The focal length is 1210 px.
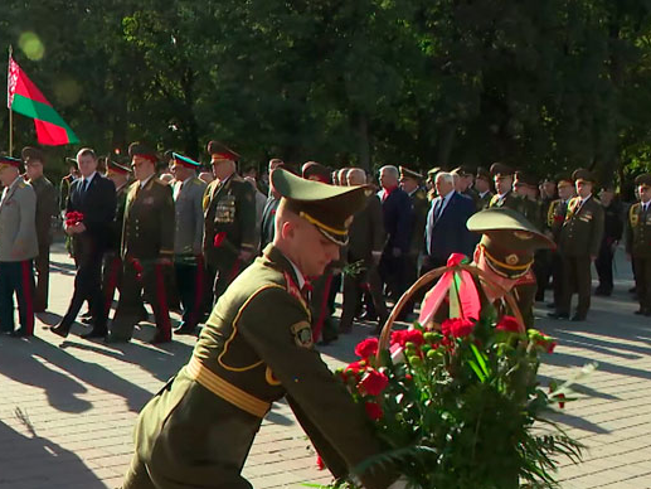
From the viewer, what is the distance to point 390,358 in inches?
157

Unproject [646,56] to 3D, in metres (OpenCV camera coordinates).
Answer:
(10.73, -6.30, 41.78)

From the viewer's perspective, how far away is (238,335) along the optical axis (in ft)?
12.4

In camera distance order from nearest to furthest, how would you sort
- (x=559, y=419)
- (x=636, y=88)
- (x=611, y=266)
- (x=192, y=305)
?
(x=559, y=419) → (x=192, y=305) → (x=611, y=266) → (x=636, y=88)

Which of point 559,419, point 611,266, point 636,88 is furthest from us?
point 636,88

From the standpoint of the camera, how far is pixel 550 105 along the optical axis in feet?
120

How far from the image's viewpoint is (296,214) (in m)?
3.87

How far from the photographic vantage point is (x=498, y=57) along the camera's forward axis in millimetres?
35576

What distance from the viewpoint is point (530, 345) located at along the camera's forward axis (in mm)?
4009

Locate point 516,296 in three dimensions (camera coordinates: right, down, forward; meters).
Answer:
(1.07, 0.30, 6.90)

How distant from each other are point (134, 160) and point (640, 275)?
814cm

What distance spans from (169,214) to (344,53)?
21.3 metres

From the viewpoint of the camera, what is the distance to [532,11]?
116 ft

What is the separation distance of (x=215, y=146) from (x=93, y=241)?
1.70m

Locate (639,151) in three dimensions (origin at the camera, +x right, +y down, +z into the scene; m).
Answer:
(11.71, -3.45, 46.53)

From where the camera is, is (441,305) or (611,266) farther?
(611,266)

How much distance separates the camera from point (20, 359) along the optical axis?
35.9ft

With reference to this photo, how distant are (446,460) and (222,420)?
2.34 feet

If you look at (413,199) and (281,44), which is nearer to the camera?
(413,199)

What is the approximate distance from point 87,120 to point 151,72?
248 cm

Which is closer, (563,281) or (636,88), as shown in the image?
(563,281)

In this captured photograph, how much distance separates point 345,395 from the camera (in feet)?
12.0

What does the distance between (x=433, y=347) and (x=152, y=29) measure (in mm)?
33326
